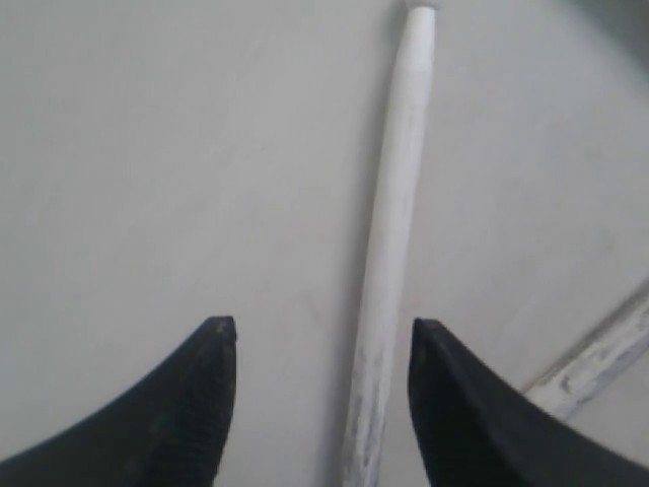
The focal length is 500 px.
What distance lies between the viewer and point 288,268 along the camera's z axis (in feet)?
0.641

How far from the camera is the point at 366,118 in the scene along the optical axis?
0.193 metres

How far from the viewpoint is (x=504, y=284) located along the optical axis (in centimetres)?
18.6

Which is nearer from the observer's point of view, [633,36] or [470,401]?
[470,401]

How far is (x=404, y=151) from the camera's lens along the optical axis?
188 millimetres

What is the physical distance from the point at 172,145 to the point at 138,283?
2.27 inches

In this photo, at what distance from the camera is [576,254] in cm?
18.3

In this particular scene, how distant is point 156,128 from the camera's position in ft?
0.668

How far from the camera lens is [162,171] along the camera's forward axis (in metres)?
0.203

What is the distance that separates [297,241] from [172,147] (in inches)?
2.51

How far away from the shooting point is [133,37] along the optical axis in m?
0.205

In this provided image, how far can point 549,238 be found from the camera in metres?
0.184

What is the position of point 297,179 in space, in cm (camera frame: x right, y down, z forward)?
(-1.0, -1.6, 19.6)

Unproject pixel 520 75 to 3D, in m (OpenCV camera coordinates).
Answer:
(0.073, -0.054, 0.186)

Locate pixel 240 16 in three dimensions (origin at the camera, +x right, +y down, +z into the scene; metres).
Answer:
(-0.032, -0.081, 0.200)

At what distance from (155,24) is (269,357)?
141 millimetres

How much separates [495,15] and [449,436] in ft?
0.514

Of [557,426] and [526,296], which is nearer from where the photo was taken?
[557,426]

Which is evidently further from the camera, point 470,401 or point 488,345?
point 488,345

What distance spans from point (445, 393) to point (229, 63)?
156mm

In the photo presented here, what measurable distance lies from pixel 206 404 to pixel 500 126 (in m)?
0.146
